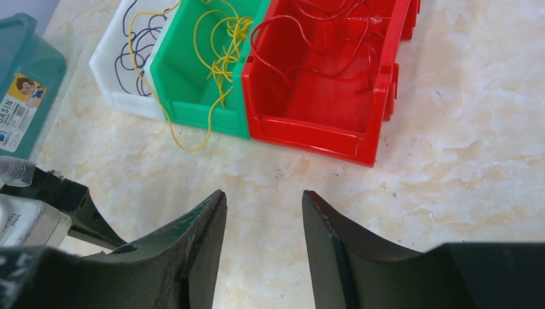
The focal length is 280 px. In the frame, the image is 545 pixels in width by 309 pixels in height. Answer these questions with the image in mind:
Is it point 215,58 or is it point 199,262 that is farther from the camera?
point 215,58

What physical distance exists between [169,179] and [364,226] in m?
0.234

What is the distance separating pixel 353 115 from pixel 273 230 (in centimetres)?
13.7

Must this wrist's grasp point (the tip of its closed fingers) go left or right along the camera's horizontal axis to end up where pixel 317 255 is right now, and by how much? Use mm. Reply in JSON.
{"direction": "right", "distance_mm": 21}

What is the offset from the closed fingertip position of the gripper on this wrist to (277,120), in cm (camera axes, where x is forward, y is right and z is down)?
(10.2, 0.8, -5.3)

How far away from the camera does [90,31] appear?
0.547 metres

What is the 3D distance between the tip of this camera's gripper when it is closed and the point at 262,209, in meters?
0.136

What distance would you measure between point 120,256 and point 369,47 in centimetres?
29.5

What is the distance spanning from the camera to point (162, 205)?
0.335 meters

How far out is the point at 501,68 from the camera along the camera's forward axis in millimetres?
235

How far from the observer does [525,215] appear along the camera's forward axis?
198mm

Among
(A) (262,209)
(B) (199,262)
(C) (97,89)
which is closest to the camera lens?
(B) (199,262)

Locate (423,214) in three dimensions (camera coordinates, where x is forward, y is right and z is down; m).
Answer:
(0.224, 0.122, 0.047)

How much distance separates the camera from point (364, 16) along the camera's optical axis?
291 millimetres

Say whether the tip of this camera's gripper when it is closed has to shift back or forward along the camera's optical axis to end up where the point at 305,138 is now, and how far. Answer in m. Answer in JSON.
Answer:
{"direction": "forward", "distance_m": 0.095}

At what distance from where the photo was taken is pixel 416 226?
22.3cm

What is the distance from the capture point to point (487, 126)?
0.225 meters

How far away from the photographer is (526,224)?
196mm

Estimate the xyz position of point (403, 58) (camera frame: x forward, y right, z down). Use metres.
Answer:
(0.273, 0.129, -0.097)

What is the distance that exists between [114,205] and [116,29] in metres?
0.231

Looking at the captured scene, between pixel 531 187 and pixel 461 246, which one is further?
pixel 531 187

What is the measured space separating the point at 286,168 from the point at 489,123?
0.178 metres

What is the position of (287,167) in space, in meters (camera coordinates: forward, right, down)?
(0.285, 0.015, 0.011)

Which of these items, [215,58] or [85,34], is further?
[85,34]

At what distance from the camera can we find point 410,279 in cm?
4.4

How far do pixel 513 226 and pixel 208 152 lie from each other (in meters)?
0.290

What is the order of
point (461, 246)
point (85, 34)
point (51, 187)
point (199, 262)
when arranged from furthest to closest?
point (85, 34)
point (51, 187)
point (199, 262)
point (461, 246)
